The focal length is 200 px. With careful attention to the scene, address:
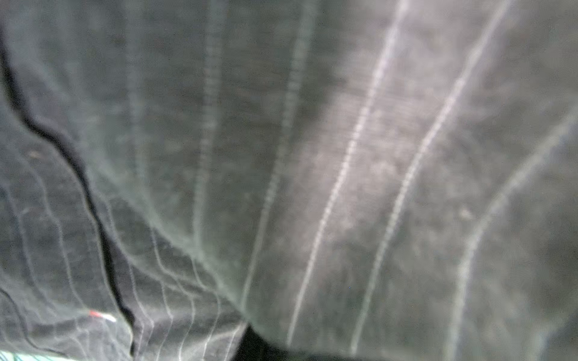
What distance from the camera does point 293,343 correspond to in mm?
62

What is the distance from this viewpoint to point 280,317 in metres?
0.07

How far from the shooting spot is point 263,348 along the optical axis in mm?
61

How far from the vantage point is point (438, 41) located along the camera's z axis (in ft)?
0.12
